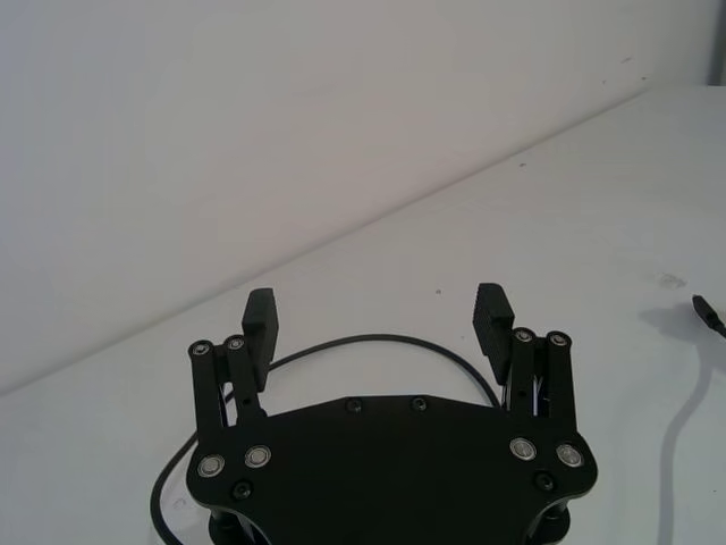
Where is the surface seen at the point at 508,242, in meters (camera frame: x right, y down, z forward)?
(0.145, -0.023, 0.452)

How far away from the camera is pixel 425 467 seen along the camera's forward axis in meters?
0.103

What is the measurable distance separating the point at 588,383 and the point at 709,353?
3.20 inches

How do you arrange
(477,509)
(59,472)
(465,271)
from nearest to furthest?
(477,509) < (59,472) < (465,271)

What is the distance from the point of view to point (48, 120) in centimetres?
34.6

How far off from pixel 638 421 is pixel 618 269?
0.153 meters

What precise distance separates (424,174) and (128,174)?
355 millimetres

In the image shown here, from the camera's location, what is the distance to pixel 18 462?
0.320 meters

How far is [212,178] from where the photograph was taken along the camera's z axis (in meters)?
0.432

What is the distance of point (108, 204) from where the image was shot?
15.26 inches

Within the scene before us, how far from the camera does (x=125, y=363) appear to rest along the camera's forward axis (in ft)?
1.323

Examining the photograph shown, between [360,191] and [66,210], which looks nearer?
[66,210]

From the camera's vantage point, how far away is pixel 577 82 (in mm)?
671

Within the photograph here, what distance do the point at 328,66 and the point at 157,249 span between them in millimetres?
255

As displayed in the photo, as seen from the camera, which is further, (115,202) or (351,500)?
(115,202)

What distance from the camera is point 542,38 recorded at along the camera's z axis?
607 millimetres

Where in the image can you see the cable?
(374,336)

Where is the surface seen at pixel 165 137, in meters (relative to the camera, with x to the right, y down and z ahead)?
(-0.179, -0.114, 0.398)
